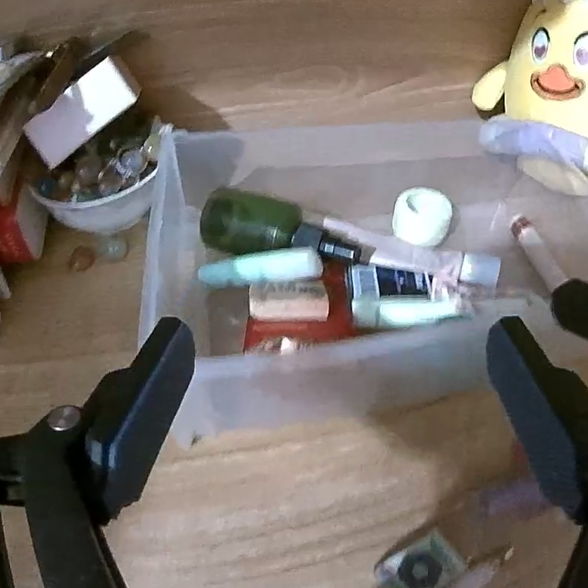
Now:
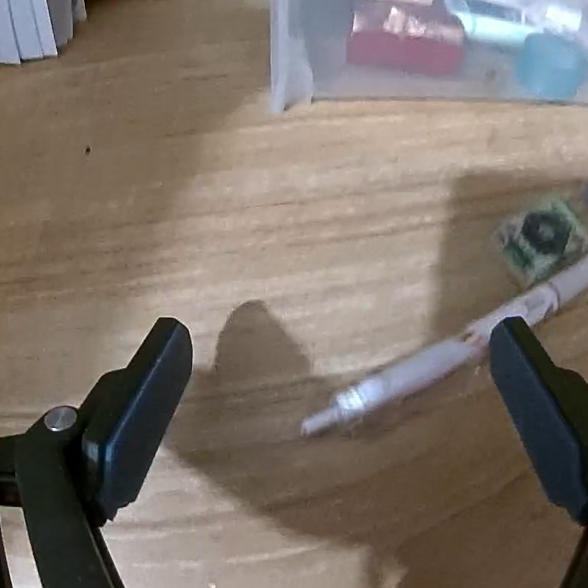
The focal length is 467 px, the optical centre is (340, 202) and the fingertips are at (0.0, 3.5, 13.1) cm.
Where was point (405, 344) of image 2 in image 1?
out of view
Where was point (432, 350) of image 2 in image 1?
out of view
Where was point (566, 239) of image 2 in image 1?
[439, 573]
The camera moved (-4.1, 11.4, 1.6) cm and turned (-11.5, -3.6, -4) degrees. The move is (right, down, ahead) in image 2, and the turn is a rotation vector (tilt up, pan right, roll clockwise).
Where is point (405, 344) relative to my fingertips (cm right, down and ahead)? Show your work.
In image 1: out of view, so can't triangulate
Depth by eye ≈ 14.3 cm
Right of the camera ≈ 2.1 cm
Down from the camera ≈ 4.5 cm
Offset = (right, down, depth) - fingertips = (2.1, 4.5, 14.3) - (0.0, 3.5, 13.1) = (2.1, 1.0, 1.2) cm
Between the fingers? maybe
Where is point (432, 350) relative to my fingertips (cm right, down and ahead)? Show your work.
In image 1: out of view, so can't triangulate
Depth by eye ≈ 13.2 cm
Right of the camera ≈ 2.8 cm
Down from the camera ≈ 4.4 cm
Offset = (right, down, depth) - fingertips = (2.8, 4.4, 13.2) - (0.0, 3.5, 13.1) = (2.8, 0.9, 0.1) cm
Between the fingers? maybe
